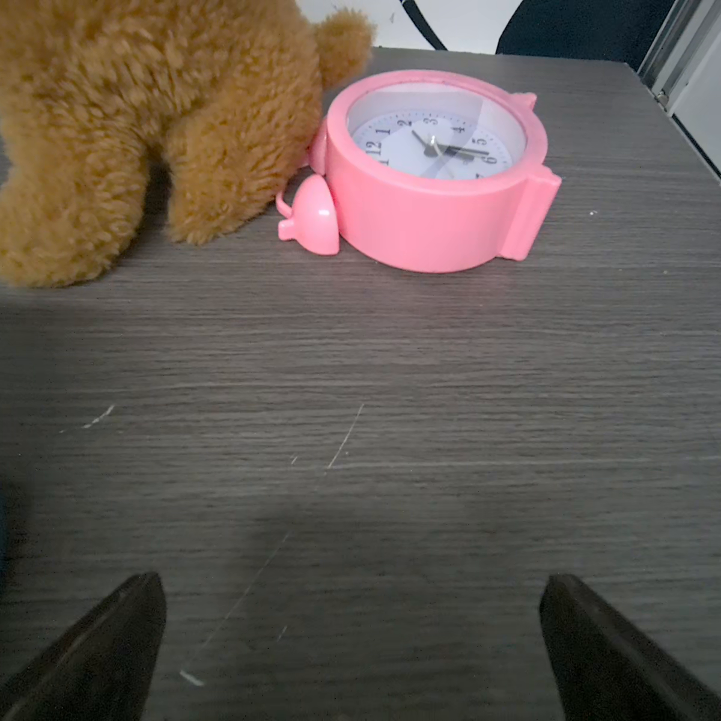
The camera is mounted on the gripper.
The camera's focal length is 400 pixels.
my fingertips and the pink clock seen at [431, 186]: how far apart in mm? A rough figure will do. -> 142 mm
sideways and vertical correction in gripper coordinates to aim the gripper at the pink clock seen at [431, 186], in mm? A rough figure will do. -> 27 mm to the right and 74 mm up
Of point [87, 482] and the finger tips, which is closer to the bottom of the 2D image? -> the finger tips
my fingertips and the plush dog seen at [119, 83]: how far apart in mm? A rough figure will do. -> 184 mm
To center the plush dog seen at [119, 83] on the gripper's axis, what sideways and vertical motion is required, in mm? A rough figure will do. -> 93 mm to the left and 108 mm up
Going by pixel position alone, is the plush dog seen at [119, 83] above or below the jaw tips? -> above
